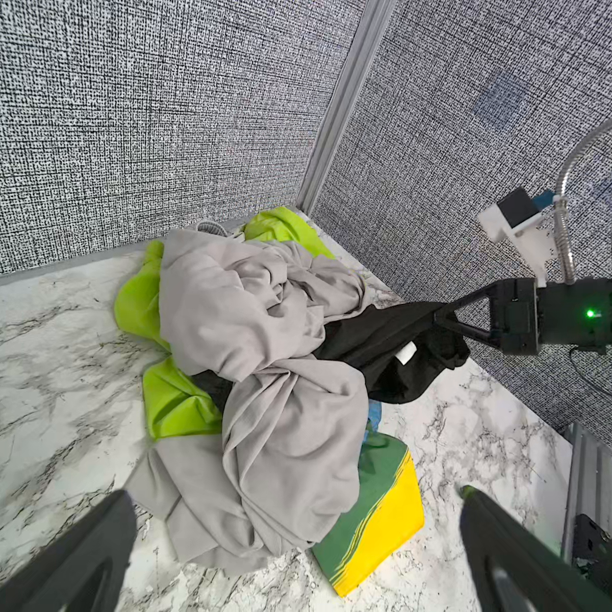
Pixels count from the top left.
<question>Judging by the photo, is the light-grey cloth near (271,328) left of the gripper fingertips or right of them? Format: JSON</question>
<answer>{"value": "left"}</answer>
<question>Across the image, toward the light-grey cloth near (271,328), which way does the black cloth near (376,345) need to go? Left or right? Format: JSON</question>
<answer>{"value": "left"}</answer>
